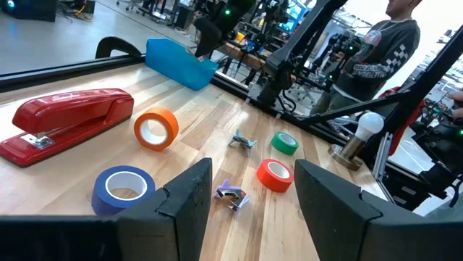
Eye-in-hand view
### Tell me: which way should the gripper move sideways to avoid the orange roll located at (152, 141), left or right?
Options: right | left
right

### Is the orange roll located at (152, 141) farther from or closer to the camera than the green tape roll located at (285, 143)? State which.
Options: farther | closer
closer

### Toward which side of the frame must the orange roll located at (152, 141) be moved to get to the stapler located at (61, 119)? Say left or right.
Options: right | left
left

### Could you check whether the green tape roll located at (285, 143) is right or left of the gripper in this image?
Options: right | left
right

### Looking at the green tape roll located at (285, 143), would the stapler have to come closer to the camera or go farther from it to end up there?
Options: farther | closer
farther

